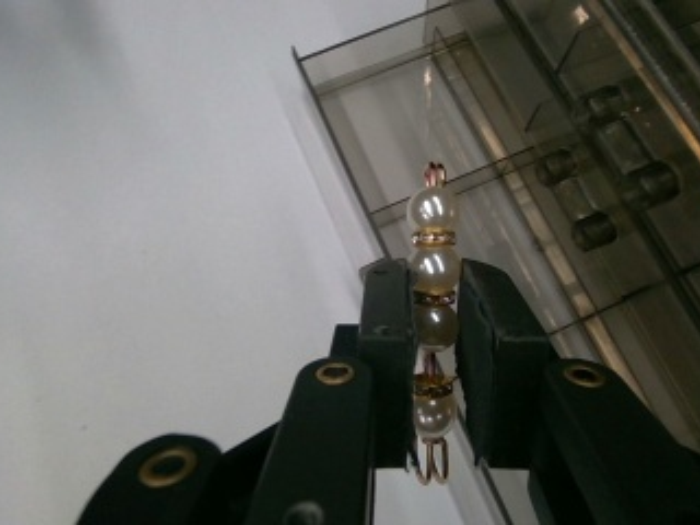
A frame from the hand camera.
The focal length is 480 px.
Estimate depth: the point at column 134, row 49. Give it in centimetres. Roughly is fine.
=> 24
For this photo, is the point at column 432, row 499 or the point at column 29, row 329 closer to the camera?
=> point at column 432, row 499
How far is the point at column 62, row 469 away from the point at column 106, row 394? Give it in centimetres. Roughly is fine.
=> 3
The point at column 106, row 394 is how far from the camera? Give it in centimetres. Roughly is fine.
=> 20
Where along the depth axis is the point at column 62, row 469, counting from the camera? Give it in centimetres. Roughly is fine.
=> 19
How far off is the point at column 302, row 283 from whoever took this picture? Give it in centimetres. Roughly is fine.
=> 20
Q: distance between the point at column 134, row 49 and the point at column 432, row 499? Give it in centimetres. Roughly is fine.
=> 25
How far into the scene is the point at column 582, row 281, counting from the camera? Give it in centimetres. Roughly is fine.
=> 19
